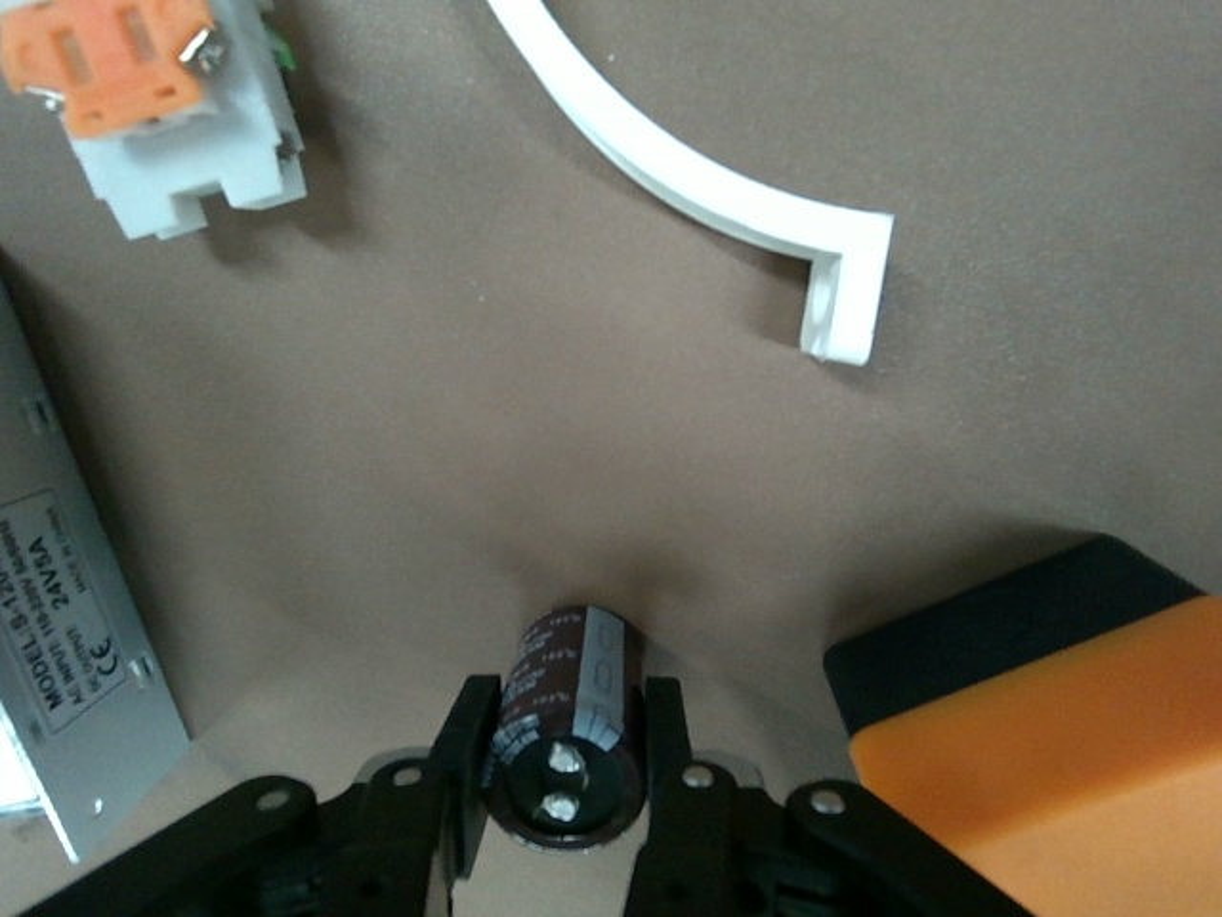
Query: To pick up the capacitor, how wide is it across?
1. 3cm
2. 5cm
3. 10cm
4. 19cm
Result: 1
Query: Need the capacitor's length.
1. 5cm
2. 3cm
Result: 1
Query: Distance of the capacitor from the lens?
1. 29cm
2. 13cm
3. 63cm
Result: 2
